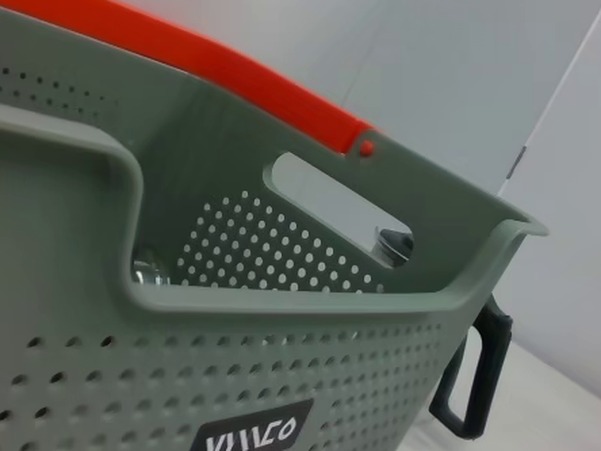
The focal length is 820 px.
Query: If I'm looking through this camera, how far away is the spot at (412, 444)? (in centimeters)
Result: 58.3
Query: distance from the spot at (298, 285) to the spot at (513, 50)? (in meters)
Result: 0.466
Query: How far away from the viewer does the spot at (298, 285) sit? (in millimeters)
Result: 486
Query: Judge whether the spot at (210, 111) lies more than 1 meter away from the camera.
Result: No
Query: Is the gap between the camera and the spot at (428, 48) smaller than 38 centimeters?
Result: No
